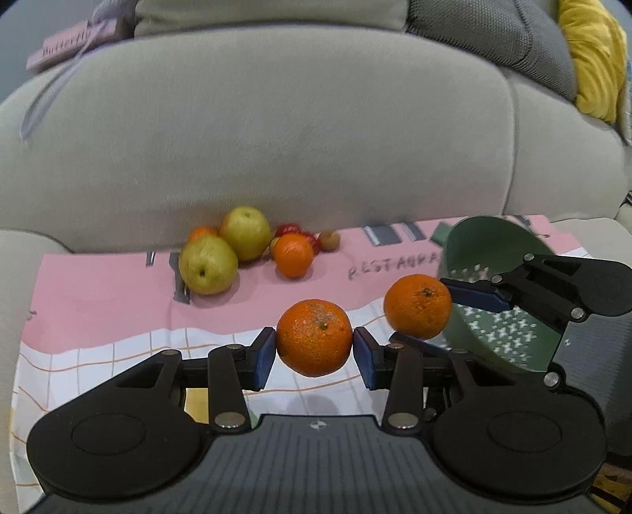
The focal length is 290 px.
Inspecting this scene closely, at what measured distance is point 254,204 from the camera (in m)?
0.36

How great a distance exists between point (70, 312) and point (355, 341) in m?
0.32

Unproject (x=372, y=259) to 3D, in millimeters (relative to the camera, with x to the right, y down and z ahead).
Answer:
(64, -3, 354)

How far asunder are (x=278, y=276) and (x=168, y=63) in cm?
29.8

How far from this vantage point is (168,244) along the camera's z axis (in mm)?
356

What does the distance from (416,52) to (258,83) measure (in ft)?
0.76

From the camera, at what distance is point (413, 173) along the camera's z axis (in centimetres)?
38.8

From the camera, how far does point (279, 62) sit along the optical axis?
296mm

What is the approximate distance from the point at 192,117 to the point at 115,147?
0.11 meters

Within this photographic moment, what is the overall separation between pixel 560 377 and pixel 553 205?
60.9cm

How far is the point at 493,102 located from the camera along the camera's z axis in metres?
0.38

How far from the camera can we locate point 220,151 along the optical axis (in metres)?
0.32

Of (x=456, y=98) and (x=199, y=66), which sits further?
(x=456, y=98)

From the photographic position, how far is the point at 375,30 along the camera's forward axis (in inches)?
12.89

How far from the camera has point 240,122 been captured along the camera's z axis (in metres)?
0.31

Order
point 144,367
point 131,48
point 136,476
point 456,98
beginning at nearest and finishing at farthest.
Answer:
point 136,476 → point 144,367 → point 131,48 → point 456,98

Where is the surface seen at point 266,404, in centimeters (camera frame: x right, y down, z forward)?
(-4.3, 11.7, 22.1)

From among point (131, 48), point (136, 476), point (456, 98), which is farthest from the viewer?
point (456, 98)

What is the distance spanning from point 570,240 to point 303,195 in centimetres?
49.7

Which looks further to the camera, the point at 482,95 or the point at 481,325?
the point at 482,95

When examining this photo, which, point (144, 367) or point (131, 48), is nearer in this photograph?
point (144, 367)

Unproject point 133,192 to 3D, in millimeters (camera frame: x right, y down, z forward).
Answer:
(-232, -87, 312)

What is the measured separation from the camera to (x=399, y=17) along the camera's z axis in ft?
1.10
